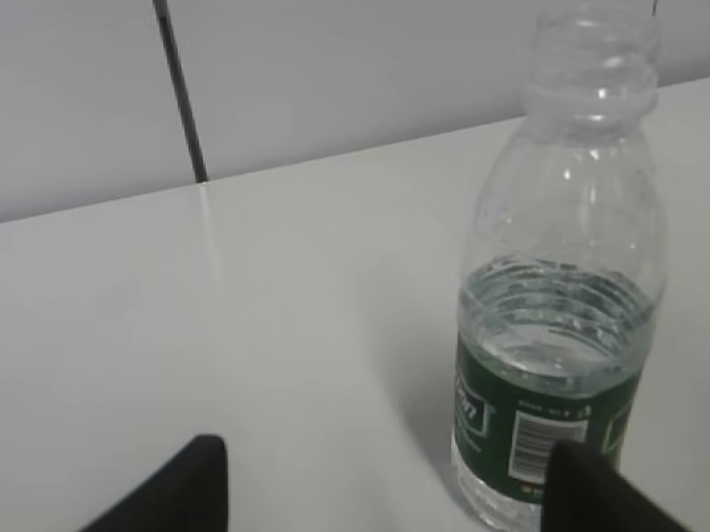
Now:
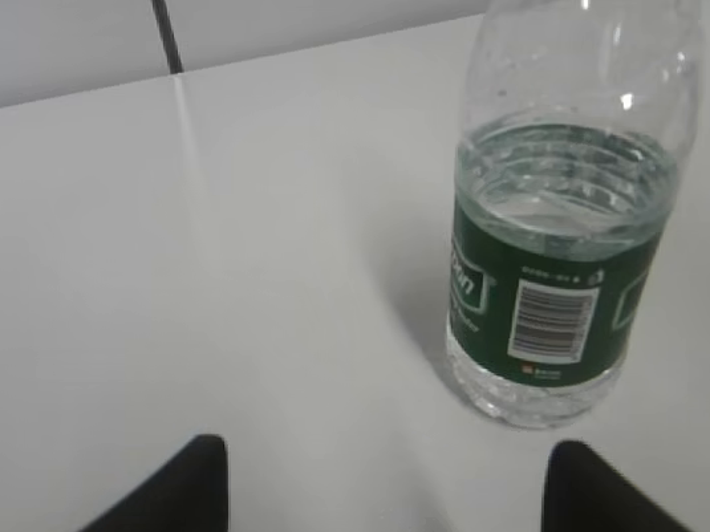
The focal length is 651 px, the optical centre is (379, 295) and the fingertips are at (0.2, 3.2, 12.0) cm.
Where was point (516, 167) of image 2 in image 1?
[512, 302]
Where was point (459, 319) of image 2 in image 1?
[463, 437]
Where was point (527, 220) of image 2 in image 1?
[522, 357]
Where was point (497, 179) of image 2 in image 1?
[495, 312]
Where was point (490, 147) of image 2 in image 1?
[488, 286]
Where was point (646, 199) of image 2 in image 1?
[628, 336]
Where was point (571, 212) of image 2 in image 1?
[562, 344]
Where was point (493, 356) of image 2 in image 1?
[494, 475]
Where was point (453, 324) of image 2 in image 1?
[457, 440]
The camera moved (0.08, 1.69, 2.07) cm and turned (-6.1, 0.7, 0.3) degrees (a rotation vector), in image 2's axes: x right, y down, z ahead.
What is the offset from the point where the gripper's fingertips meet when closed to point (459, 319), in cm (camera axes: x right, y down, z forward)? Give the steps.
Match in image 1: (463, 437)
Lens distortion: small
With the camera's turn undone = (463, 437) rotated by (6.1, -0.7, -0.3) degrees = (454, 365)
Disparity in y = 365 − 319 = 46 px
Pixels from centre = 365 − 295 = 70 px
Depth = (focal length × move down − pixels from centre × move ahead) / disparity = (651 × 1.69 − 70 × 2.07) / 46 = (1100.19 − 144.9) / 46 = 955.29 / 46 = 20.8 cm
Right of the camera = (x − centre x) × depth / focal length = (459 − 379) × 20.8 / 651 = 2.6 cm
Down from the camera = (y − centre y) × depth / focal length = (319 − 295) × 20.8 / 651 = 0.8 cm
From the fingertips = (right, down, depth) − fingertips = (2.6, 0.8, 20.8) − (0.2, 3.2, 12.0) = (2.4, -2.4, 8.8) cm
Between the fingers? no
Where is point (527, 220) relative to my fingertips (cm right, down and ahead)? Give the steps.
Match in image 1: (522, 357)
Lens distortion: small
With the camera's turn undone = (522, 357) rotated by (6.1, -0.7, -0.3) degrees = (513, 287)
Disparity in y = 287 − 220 = 67 px
Pixels from centre = 287 − 295 = -8 px
Depth = (focal length × move down − pixels from centre × move ahead) / disparity = (651 × 1.69 − (-8) × 2.07) / 67 = (1100.19 − (-16.56)) / 67 = 1116.75 / 67 = 16.7 cm
Right of the camera = (x − centre x) × depth / focal length = (527 − 379) × 16.7 / 651 = 3.8 cm
Down from the camera = (y − centre y) × depth / focal length = (220 − 295) × 16.7 / 651 = -1.9 cm
From the fingertips = (right, down, depth) − fingertips = (3.8, -1.9, 16.7) − (0.2, 3.2, 12.0) = (3.6, -5.1, 4.7) cm
Between the fingers? no
